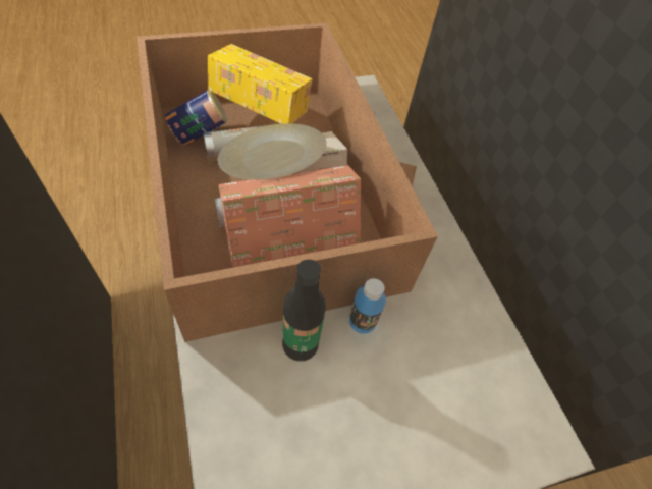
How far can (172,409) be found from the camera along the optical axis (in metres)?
1.494

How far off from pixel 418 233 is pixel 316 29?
57.5 cm

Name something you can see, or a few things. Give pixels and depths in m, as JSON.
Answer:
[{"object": "bottle", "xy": [304, 313], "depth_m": 0.618}, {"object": "box", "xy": [259, 84], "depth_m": 0.889}, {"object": "can", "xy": [196, 118], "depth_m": 0.931}]

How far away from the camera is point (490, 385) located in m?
0.746

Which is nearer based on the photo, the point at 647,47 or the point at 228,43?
the point at 647,47

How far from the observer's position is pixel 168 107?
1.060 metres

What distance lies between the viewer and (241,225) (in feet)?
2.342

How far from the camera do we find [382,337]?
0.778 meters

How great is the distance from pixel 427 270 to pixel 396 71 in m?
2.122

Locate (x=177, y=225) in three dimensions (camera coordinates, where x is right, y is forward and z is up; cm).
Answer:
(-28.0, 87.0, 3.6)

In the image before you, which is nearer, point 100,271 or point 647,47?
point 647,47

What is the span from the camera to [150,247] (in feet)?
6.048

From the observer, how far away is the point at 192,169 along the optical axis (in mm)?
955

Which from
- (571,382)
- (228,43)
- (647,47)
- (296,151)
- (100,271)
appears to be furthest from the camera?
(100,271)

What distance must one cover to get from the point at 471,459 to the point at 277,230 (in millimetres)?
451

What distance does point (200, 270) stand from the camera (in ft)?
2.684

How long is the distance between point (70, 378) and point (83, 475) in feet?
0.751

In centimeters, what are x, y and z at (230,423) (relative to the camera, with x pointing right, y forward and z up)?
(-14.0, 67.7, -26.3)
